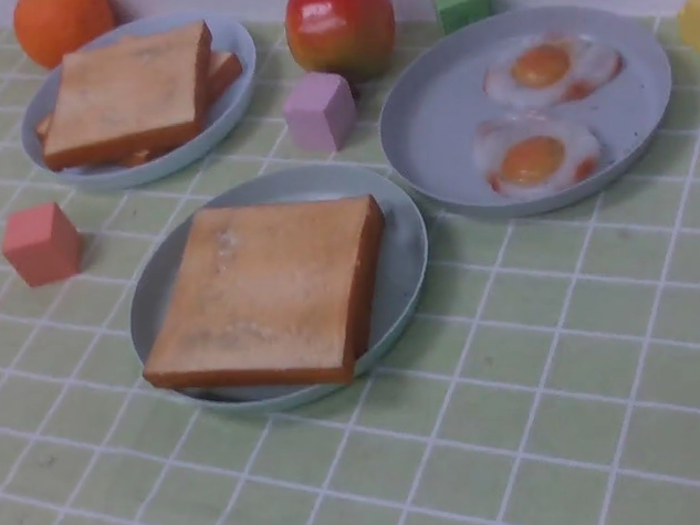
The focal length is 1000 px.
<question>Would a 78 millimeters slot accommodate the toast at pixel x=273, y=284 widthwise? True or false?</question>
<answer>False</answer>
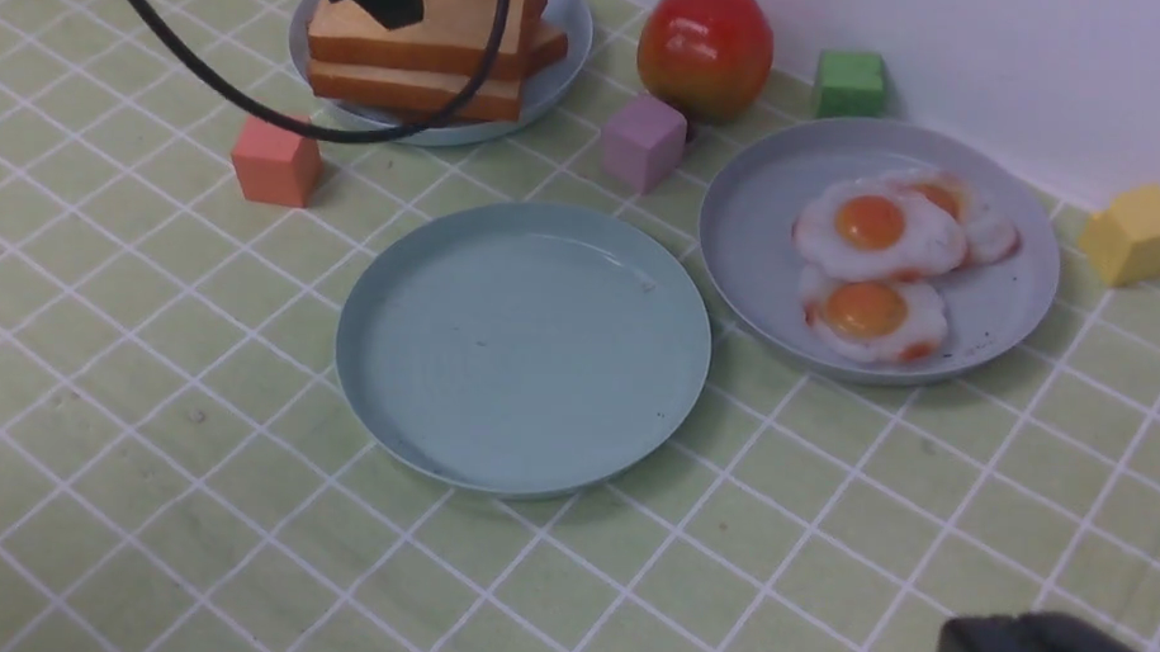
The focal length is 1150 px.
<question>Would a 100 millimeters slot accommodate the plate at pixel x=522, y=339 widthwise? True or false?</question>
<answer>False</answer>
